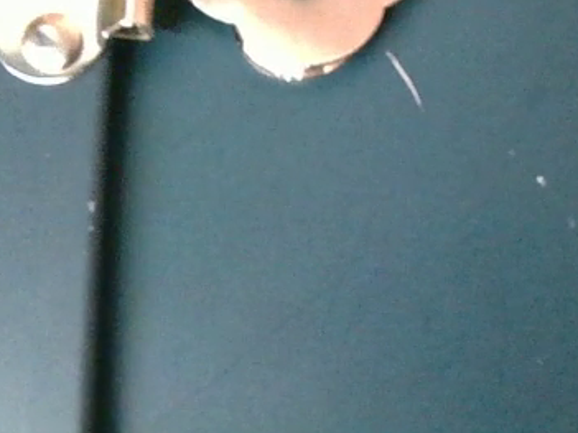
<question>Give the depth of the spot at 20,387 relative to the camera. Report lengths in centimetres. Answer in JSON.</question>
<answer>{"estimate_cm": 5.7}</answer>
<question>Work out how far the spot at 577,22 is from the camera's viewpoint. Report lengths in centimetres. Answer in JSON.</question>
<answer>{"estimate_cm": 6.0}</answer>
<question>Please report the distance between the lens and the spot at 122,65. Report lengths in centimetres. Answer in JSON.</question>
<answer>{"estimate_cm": 6.4}</answer>
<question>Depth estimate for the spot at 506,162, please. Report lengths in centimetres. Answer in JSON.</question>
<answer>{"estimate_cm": 5.8}</answer>
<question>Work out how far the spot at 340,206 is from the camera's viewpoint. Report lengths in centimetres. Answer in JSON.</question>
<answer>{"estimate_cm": 5.8}</answer>
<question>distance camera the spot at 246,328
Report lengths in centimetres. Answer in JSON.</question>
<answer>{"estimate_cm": 5.7}</answer>
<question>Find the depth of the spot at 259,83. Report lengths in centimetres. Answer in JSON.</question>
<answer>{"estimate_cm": 6.2}</answer>
